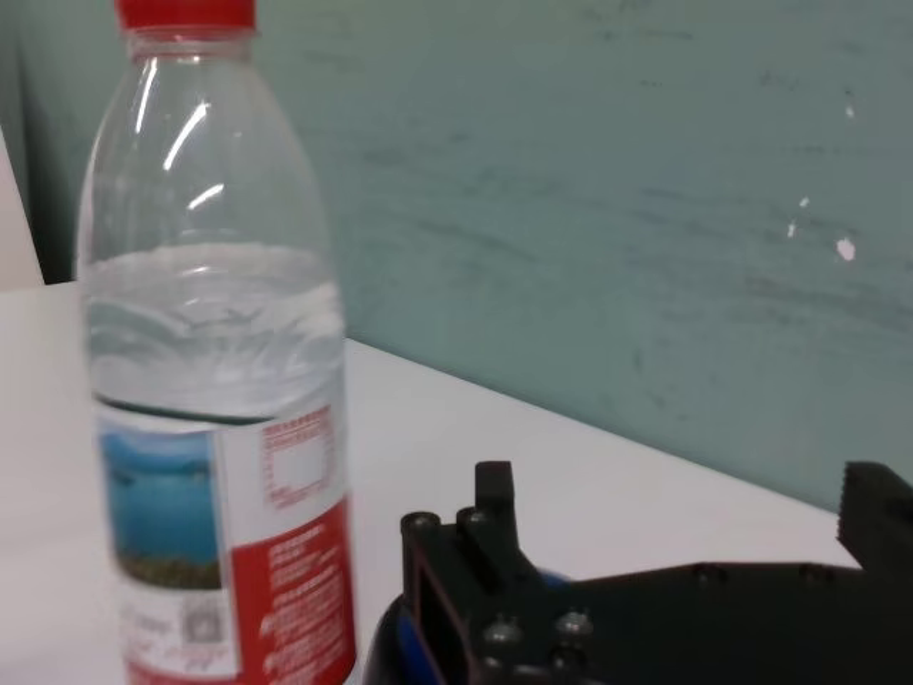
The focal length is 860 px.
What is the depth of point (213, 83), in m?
0.200
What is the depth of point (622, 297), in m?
0.480
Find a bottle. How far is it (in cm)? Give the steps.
Location: (216, 371)
Edge pixels: (84, 347), (345, 338)
Apparent size = √((345 - 84)² + (347 - 338)²) = 261 px
Actual size ≈ 6.2 cm
Depth = focal length · actual size / apparent size = 860 · 6.2 / 261 = 20.4 cm
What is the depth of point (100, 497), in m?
0.432
